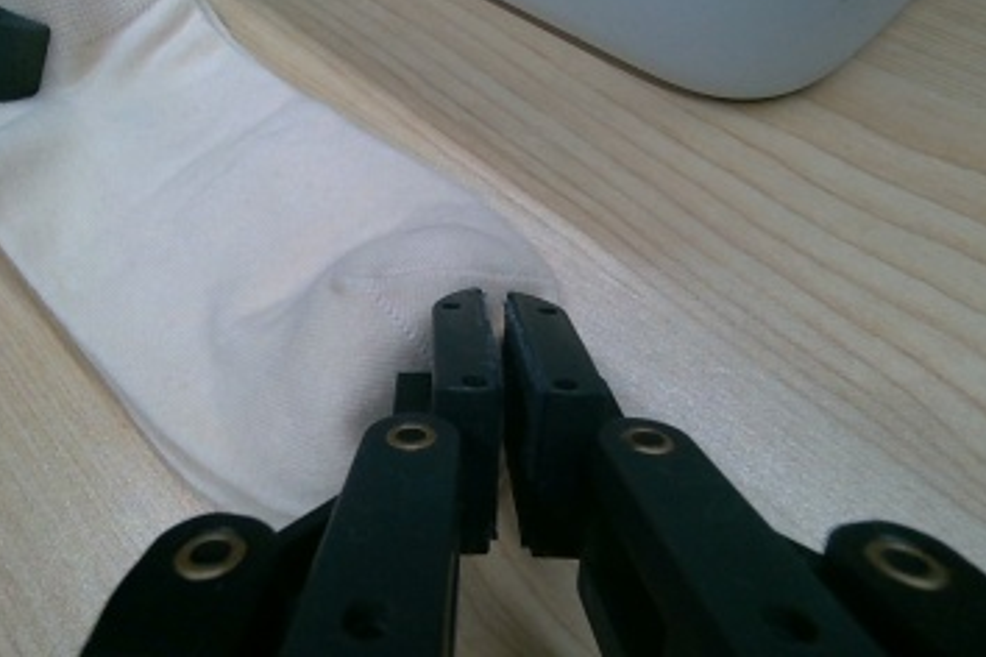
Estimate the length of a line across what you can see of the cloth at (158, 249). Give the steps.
Real size: about 7.1 cm
Edges: (74, 338), (302, 97)
Size in the image = sqrt((302 - 74)^2 + (338 - 97)^2) = 332 px
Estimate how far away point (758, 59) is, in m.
0.13
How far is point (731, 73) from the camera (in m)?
0.13
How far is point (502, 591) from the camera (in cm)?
9.7
